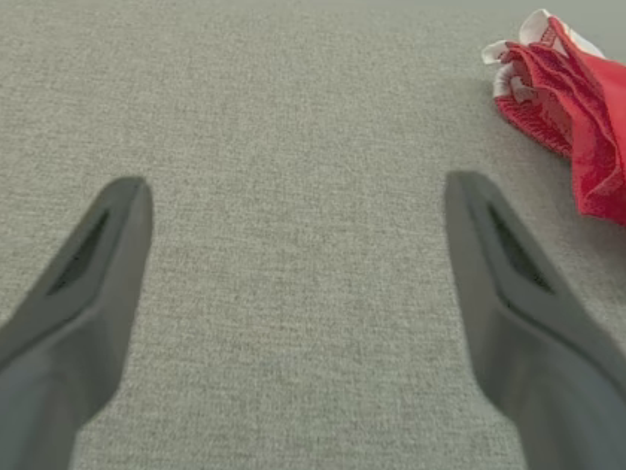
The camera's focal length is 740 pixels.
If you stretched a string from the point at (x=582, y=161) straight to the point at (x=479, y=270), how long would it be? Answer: around 21.4 cm
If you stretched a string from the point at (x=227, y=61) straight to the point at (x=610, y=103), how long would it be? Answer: around 18.3 cm
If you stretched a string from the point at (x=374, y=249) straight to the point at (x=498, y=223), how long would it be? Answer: around 18.2 cm
